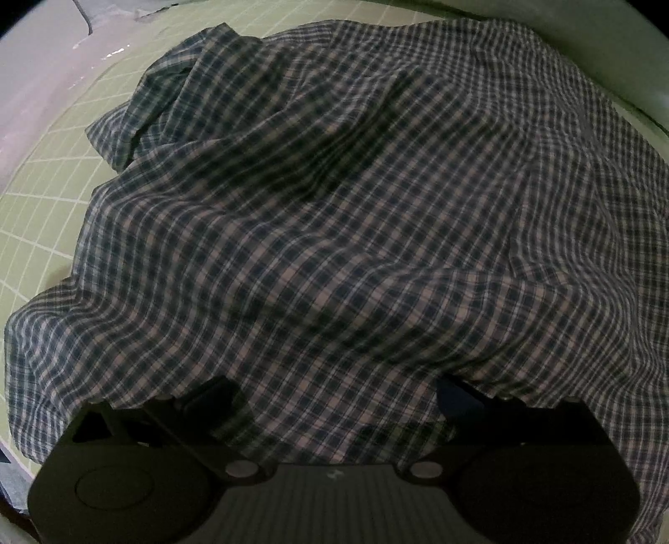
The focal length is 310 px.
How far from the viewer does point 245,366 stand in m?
0.14

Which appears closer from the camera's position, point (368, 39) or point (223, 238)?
point (223, 238)

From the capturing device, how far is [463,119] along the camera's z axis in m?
0.18

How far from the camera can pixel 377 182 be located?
0.17 meters

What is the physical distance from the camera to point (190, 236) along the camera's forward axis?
0.451 feet

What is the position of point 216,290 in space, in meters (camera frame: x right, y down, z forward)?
(-0.057, -0.006, 0.139)

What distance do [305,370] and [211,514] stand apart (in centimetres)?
10.3

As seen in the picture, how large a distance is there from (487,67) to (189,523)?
14.33 inches

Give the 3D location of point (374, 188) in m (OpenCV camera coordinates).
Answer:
(0.021, -0.067, 0.171)

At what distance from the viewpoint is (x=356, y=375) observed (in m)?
0.14

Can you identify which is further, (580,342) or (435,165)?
(435,165)

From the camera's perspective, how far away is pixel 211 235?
137mm

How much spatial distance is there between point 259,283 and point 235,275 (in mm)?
13

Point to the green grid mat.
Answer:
[42,209]

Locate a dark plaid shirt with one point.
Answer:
(335, 230)

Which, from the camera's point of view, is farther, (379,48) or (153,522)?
(379,48)

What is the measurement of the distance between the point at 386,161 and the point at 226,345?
14.1cm

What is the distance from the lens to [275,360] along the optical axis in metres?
0.15

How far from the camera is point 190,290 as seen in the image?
0.14 m
